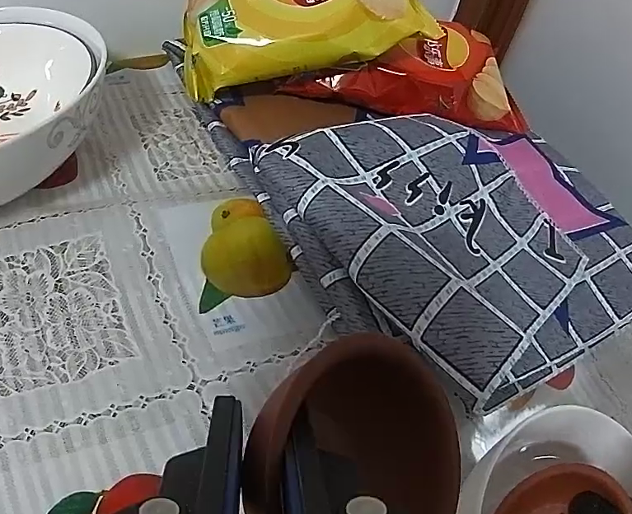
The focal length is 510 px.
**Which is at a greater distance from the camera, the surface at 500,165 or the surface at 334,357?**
The surface at 500,165, by depth.

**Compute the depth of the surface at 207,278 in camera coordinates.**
It's roughly 10 inches from the lens.

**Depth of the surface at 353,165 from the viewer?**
12 inches, roughly.

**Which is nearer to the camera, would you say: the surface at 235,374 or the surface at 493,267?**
It looks like the surface at 235,374 is nearer.

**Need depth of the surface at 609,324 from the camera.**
It's about 12 inches away.

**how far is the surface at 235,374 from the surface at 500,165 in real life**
Best guess: 9 inches.

